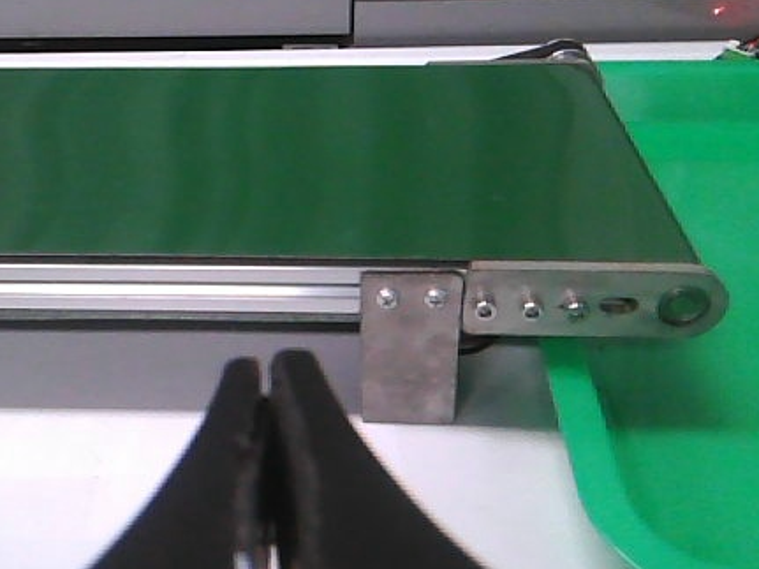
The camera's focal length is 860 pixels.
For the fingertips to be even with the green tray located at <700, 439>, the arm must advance 0.154 m.
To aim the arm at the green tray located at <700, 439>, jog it 0.146 m right and 0.116 m down.
